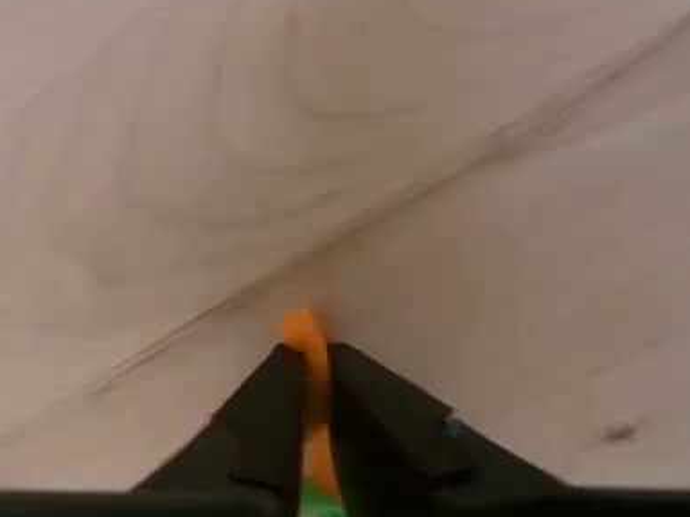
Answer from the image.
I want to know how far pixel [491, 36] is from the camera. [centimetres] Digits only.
9.2

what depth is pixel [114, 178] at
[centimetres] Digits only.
9.5

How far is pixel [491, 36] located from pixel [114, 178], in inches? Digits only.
2.5

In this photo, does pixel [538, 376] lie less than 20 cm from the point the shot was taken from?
Yes.

